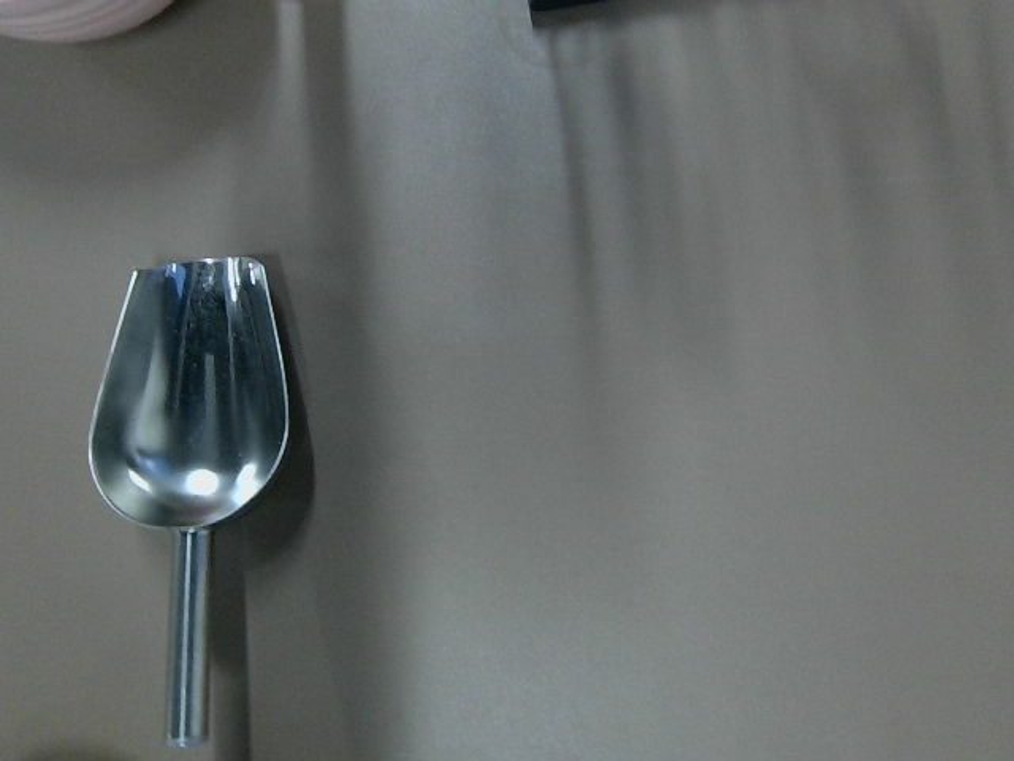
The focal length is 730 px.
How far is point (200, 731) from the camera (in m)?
0.330
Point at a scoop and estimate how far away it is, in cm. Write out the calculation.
Position in the image: (187, 436)
Opposite edges: (92, 469), (241, 510)
Apparent size = √((241 − 92)² + (510 − 469)²) = 155 px
Real size ≈ 7.3 cm
Depth = focal length × real size ÷ apparent size = 730 × 7.3 ÷ 155 = 34.4 cm
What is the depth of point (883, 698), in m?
0.376
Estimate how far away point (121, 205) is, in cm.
40.9
